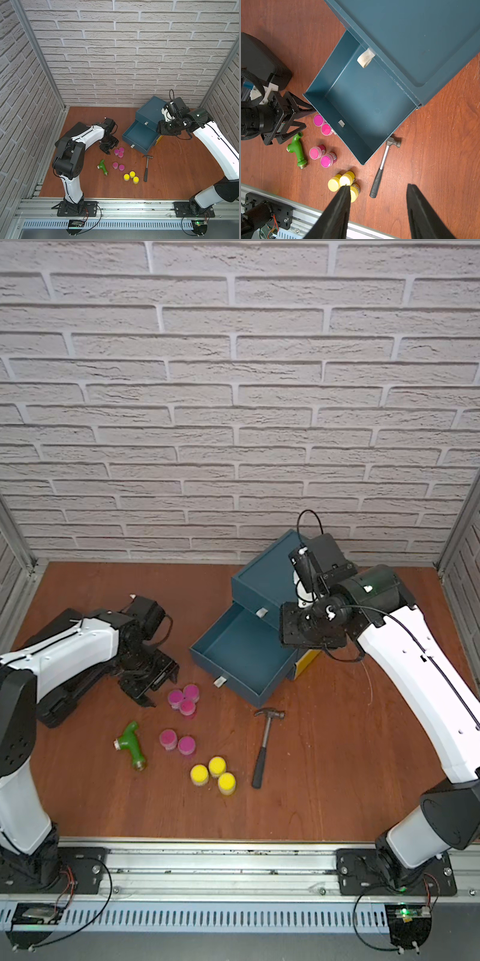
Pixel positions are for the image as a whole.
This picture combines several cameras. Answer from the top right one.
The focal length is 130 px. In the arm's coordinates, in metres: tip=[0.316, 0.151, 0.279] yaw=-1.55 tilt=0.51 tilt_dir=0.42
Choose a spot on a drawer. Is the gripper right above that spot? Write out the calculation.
Drawer: pixel (360, 99)
Spot straight below the gripper: (401, 138)
Offset right in the image ≈ -0.100 m
Offset up in the image ≈ 0.094 m
Image right, in the arm's axes = (cos(yaw), sin(yaw)) = (cos(-1.55), sin(-1.55)) = (0.021, -1.000)
Image up, in the arm's axes = (-sin(yaw), cos(yaw)) = (1.000, 0.021)
Move = offset right × image right + offset up × image up = -0.100 × (0.021, -1.000) + 0.094 × (1.000, 0.021) = (0.092, 0.102) m
Goal = tip + move = (0.316, 0.151) + (0.092, 0.102) = (0.408, 0.253) m
Length of the move = √(0.092² + 0.102²) = 0.137 m
Lined up (within 0.02 m)? 0.137 ≥ 0.02, so no
